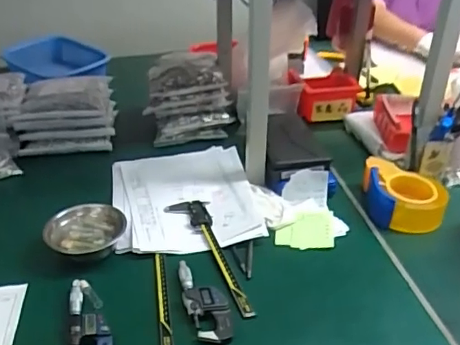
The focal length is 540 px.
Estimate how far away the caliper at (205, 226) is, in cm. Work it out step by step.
Edge pixels: (173, 204), (255, 315)
True size: about 21.9 cm
Size in pixels = sqrt((255 - 173)^2 + (315 - 204)^2) = 138 px
Distance = focal length * true size / size in pixels = 540 * 21.9 / 138 = 85.7 cm
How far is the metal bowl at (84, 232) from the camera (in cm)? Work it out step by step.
Edge pixels: (42, 235), (126, 225)
True size: about 13.9 cm
Size in pixels = sqrt((126 - 42)^2 + (235 - 225)^2) = 85 px
Distance = focal length * true size / size in pixels = 540 * 13.9 / 85 = 88.3 cm
